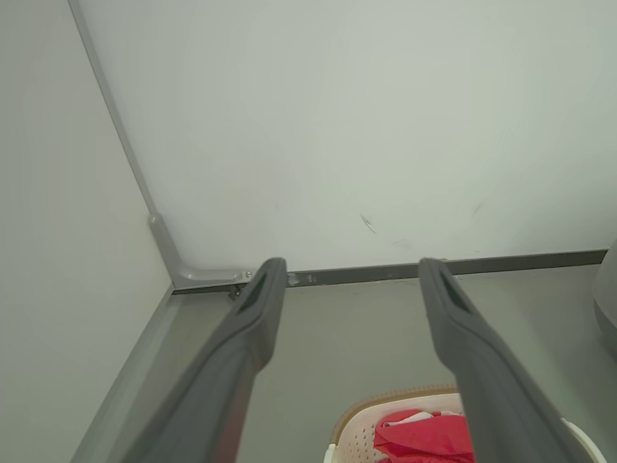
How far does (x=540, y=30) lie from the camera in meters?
0.576

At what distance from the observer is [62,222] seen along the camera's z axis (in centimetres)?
57.2

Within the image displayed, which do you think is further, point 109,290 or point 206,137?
point 206,137

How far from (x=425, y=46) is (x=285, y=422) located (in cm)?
74.2

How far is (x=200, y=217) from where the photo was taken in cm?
84.2

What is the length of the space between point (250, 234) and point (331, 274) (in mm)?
231

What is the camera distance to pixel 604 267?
0.540m

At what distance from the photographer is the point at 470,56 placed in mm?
614

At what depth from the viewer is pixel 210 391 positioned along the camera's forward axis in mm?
67

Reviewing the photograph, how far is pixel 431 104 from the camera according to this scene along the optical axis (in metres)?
0.665

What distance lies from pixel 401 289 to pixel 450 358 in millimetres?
804

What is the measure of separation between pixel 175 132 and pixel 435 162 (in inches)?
22.11

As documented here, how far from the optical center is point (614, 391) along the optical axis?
1.697 feet

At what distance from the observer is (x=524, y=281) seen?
80.3 centimetres

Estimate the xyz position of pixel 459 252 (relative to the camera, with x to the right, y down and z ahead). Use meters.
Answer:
(0.394, 0.053, 0.826)

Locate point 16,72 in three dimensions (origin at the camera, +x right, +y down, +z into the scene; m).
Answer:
(-0.411, -0.225, 0.522)

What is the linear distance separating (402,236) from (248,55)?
514 millimetres

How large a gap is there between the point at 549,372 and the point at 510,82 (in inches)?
23.06

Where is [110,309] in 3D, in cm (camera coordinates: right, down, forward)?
(-35.1, 14.1, 64.3)

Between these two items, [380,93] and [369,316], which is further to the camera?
[369,316]
